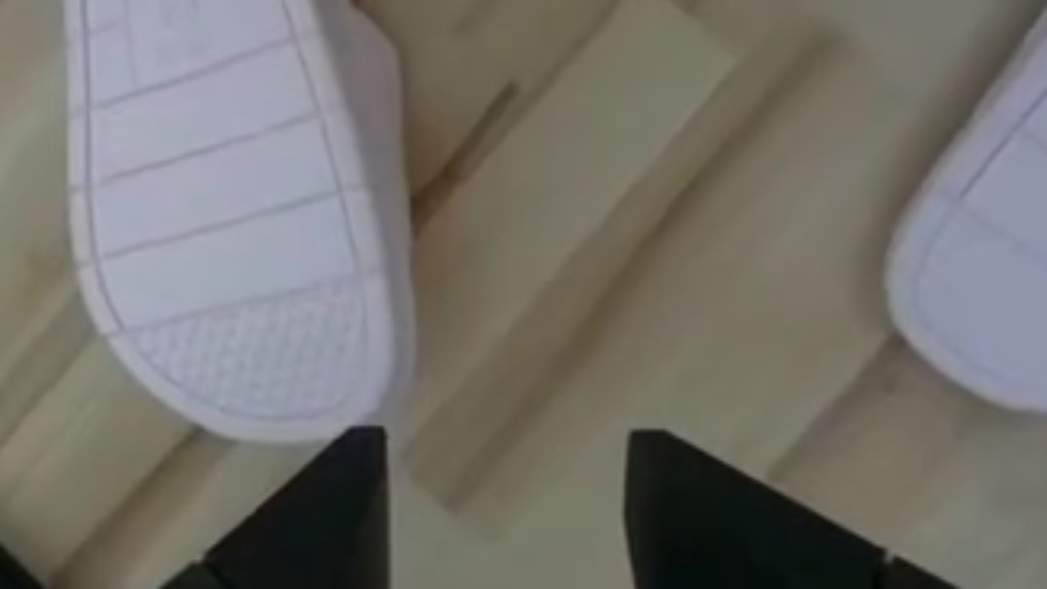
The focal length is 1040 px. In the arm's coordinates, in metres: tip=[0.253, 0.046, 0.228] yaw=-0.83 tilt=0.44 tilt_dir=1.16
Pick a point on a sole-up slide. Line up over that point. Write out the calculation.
Sole-up slide: pixel (225, 75)
Spot straight below the gripper: (590, 400)
Gap right in the picture ≈ -0.101 m
Gap up in the picture ≈ 0.098 m
Picture right, in the arm's axes = (cos(yaw), sin(yaw)) = (cos(-0.83), sin(-0.83)) = (0.675, -0.738)
Picture up, in the arm's axes = (-sin(yaw), cos(yaw)) = (0.738, 0.675)
Move = gap right · picture right + gap up · picture up = -0.101 · (0.675, -0.738) + 0.098 · (0.738, 0.675) = (0.004, 0.141) m
New position = tip + move = (0.253, 0.046) + (0.004, 0.141) = (0.257, 0.187) m
Distance to move = √(0.004² + 0.141²) = 0.141 m
Lined up before moving (within 0.02 m)? 0.141 ≥ 0.02, so no
